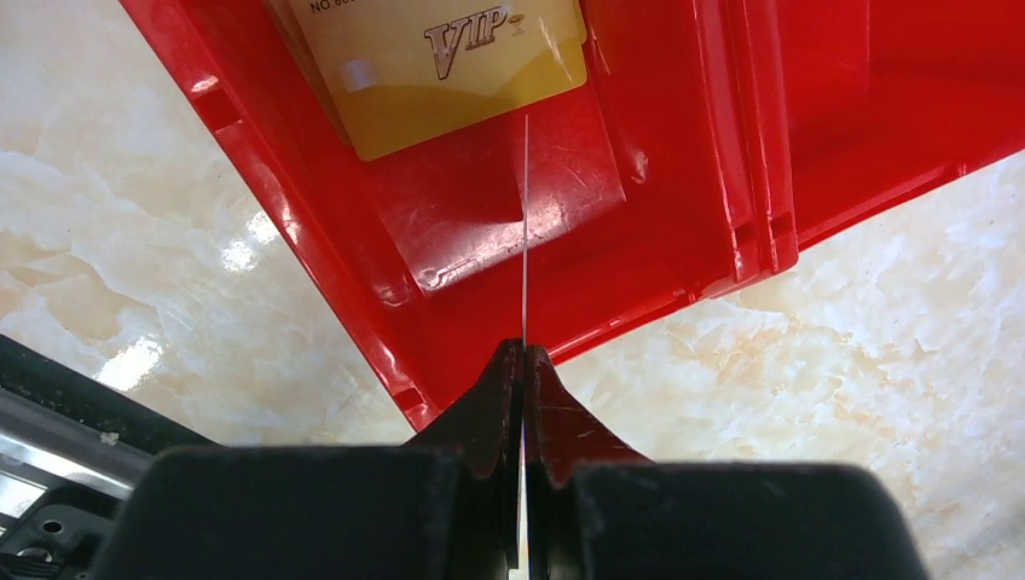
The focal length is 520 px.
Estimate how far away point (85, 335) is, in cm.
20.0
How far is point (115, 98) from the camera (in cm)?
16.7
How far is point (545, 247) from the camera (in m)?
0.228
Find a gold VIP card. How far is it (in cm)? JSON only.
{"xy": [432, 65], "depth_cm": 17.1}
